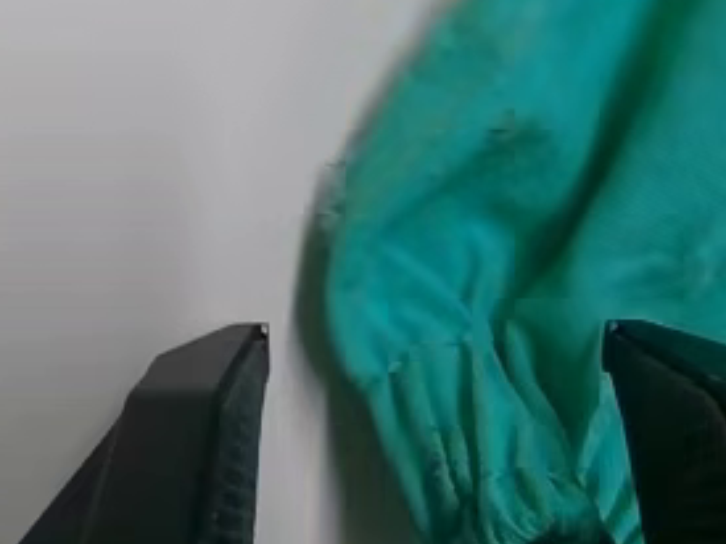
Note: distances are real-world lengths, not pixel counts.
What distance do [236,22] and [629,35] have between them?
0.040 m

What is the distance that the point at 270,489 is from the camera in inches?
4.12

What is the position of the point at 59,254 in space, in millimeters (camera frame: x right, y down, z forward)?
(-27, -2, 92)

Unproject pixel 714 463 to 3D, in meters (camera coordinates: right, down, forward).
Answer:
(0.025, 0.014, 0.076)

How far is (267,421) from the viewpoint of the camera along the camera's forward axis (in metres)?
0.106

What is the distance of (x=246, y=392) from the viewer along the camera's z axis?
88mm

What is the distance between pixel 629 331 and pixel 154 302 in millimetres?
44

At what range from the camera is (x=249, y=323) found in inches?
4.15

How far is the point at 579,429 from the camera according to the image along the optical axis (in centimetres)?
10.3

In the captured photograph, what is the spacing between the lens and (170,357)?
0.091 m

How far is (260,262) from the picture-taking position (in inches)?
4.19

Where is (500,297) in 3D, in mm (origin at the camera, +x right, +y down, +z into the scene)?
(14, 3, 106)

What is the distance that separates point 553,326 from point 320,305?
25 millimetres

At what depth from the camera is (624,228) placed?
106mm

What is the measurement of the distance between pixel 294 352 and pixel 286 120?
0.080 feet

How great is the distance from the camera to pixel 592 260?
106mm

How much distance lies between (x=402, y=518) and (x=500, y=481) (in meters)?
0.024

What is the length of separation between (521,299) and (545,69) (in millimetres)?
23
